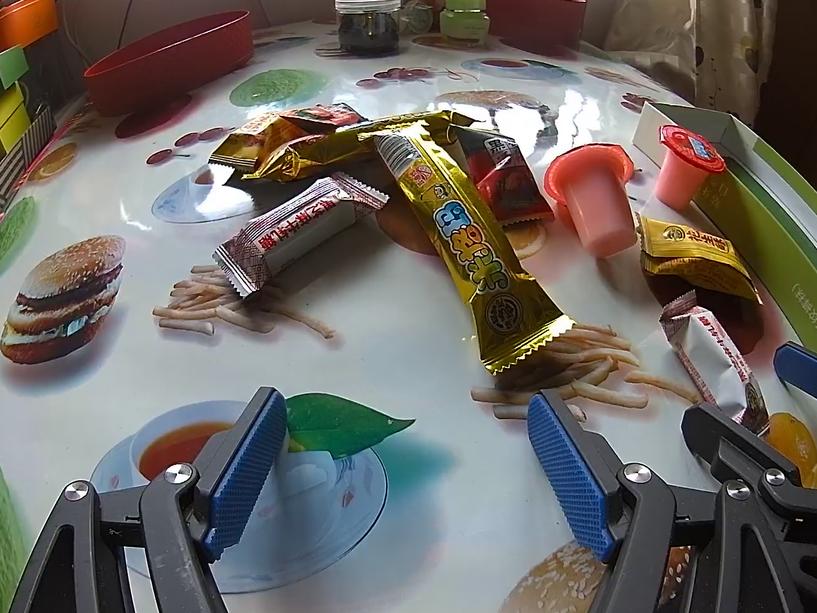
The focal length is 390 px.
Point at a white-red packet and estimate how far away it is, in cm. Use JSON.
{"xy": [335, 201], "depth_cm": 15.9}
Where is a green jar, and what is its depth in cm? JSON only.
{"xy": [464, 19], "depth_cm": 36.1}
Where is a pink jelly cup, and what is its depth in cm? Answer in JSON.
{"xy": [587, 179], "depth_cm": 15.4}
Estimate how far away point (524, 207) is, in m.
0.176
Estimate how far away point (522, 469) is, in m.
0.109
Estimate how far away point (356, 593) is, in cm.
8.5
